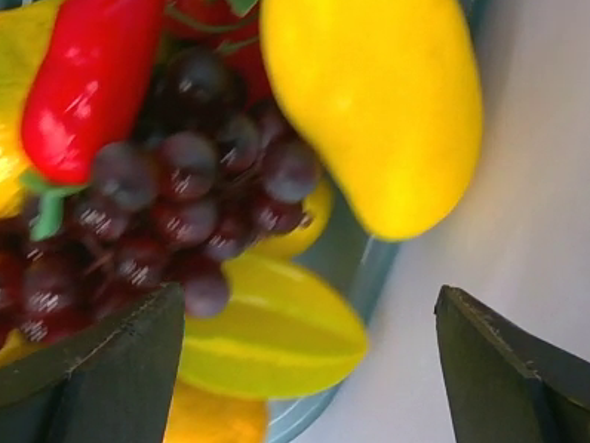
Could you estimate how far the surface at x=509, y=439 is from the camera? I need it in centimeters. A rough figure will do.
9

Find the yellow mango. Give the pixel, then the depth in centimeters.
x=360, y=68, 17 cm

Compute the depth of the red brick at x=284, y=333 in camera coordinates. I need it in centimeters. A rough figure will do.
no red brick in view

